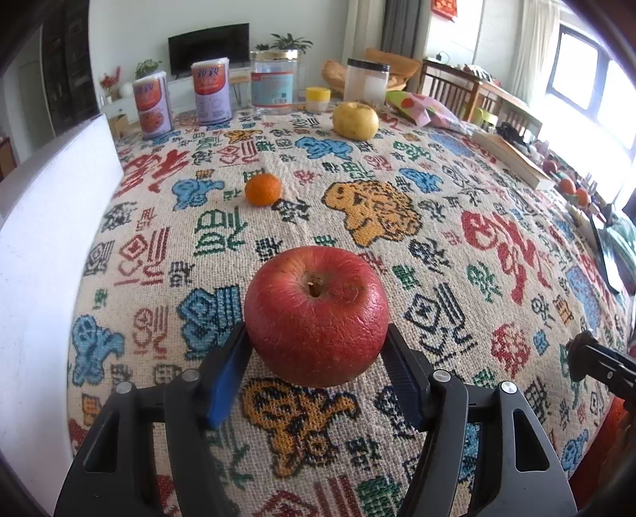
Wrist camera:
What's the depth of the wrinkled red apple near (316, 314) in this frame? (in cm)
8.5
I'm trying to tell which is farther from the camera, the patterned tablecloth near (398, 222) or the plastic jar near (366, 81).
plastic jar
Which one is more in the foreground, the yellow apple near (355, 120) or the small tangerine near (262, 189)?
small tangerine
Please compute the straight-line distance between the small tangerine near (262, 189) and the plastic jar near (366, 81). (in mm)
349
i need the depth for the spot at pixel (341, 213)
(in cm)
20.6
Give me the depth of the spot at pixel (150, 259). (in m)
0.163
